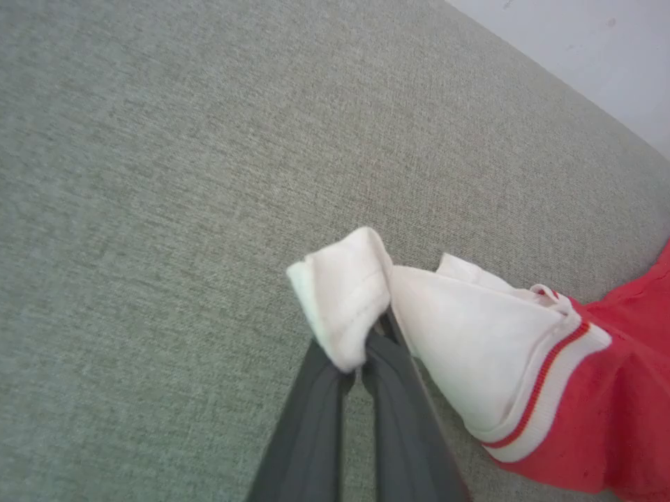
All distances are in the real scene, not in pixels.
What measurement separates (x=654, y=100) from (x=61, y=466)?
0.706 metres

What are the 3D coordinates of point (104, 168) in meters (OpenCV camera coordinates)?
(-0.078, -0.028, 0.124)

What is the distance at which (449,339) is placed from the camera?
0.105m

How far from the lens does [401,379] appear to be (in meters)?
0.067

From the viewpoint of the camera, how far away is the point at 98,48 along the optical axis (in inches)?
5.48

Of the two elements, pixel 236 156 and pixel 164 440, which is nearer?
pixel 164 440

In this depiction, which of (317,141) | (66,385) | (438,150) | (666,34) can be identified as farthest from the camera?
(666,34)

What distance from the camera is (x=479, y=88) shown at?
222mm

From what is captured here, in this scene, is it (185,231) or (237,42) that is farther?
(237,42)

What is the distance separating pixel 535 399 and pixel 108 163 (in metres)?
0.165

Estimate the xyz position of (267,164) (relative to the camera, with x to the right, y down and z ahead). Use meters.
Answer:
(-0.027, -0.035, 0.142)

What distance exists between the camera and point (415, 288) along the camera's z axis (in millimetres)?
107

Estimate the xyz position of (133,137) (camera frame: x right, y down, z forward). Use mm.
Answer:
(-72, -41, 130)

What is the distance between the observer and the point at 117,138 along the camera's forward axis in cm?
12.8

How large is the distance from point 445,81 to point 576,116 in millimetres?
150

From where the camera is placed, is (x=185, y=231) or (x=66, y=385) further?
(x=185, y=231)

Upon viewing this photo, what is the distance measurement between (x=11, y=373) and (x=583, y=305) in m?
0.231

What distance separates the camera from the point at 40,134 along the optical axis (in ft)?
0.400

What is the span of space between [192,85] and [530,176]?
0.604ft

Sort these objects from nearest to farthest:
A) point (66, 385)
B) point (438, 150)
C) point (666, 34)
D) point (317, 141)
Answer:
point (66, 385) < point (317, 141) < point (438, 150) < point (666, 34)

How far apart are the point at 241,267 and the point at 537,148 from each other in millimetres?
200

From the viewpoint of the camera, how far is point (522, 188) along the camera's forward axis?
188 mm

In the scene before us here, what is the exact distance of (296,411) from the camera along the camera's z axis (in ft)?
0.207
